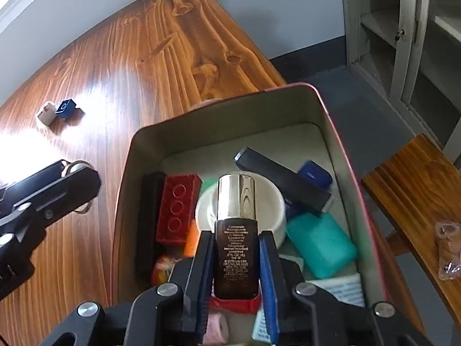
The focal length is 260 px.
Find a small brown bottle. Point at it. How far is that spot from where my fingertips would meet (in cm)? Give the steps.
Where the fingertips would meet: pixel (236, 244), depth ≈ 12.9 cm
Small brown bottle: pixel (236, 268), depth ≈ 10.7 cm
Ahead = object depth - fingertip depth = 10.7 - 12.9 = -2.2 cm
Right of the fingertips ≈ 0.0 cm
Down from the fingertips ≈ 0.5 cm
Distance = √(ahead² + right² + down²) = √((-2.2)² + 0.0² + 0.5²) = 2.3 cm
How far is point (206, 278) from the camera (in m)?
0.087
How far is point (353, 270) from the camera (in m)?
0.177
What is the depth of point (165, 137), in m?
0.258
